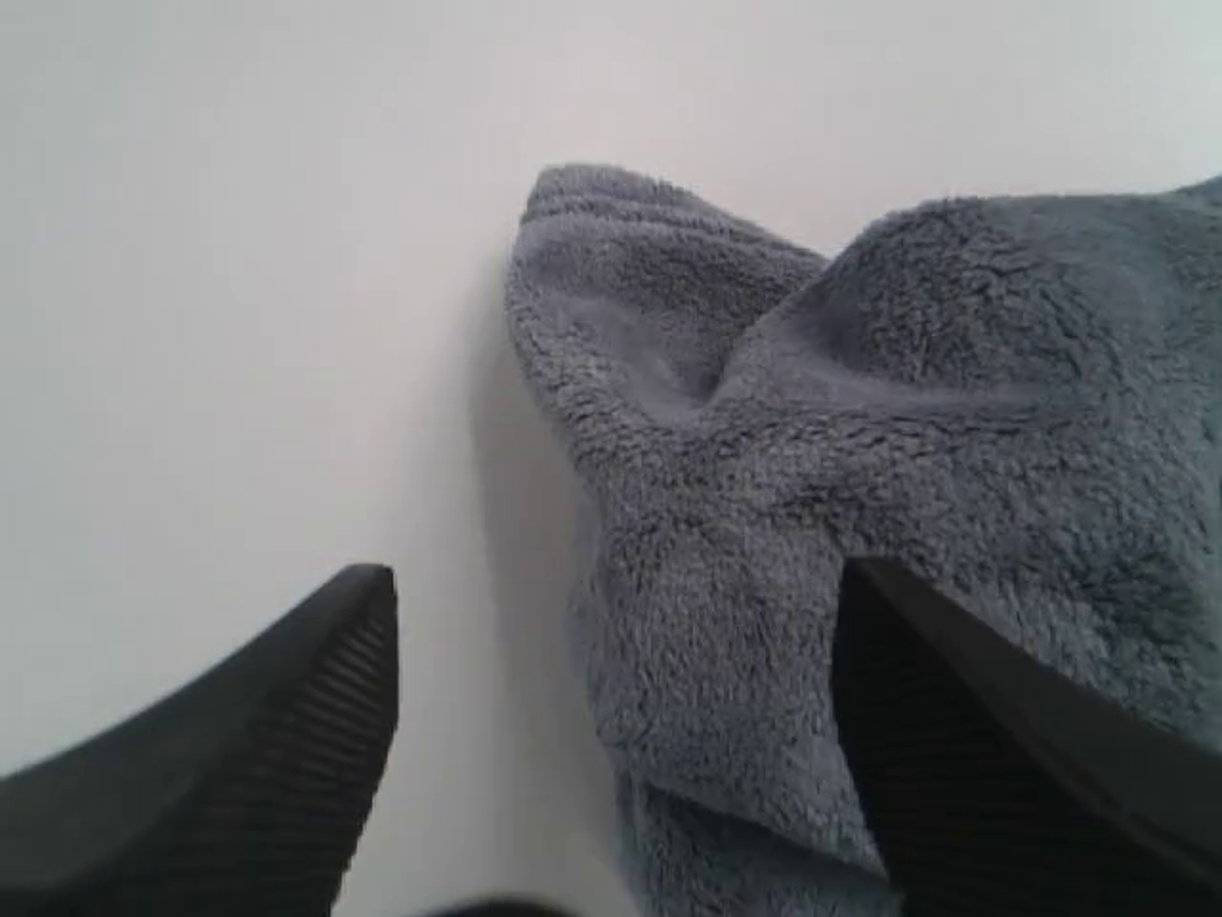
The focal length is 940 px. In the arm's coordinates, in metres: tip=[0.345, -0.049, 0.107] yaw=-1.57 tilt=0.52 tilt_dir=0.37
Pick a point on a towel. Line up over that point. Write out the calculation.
Towel: at (974, 400)
Where the gripper would land: (662, 636)
Gap right in the picture: about 0.051 m
Gap up in the picture: about 0.039 m
Picture right, in the arm's axes = (cos(yaw), sin(yaw)) = (cos(-1.57), sin(-1.57)) = (0.001, -1.000)
Picture up, in the arm's axes = (-sin(yaw), cos(yaw)) = (1.000, 0.001)
Move = gap right * picture right + gap up * picture up = 0.051 * (0.001, -1.000) + 0.039 * (1.000, 0.001) = (0.039, -0.051) m
New position = tip + move = (0.345, -0.049) + (0.039, -0.051) = (0.384, -0.100) m
Distance to move = sqrt(0.039^2 + (-0.051)^2) = 0.064 m
Lined up to begin with (within 0.02 m)? 0.064 >= 0.02, so no
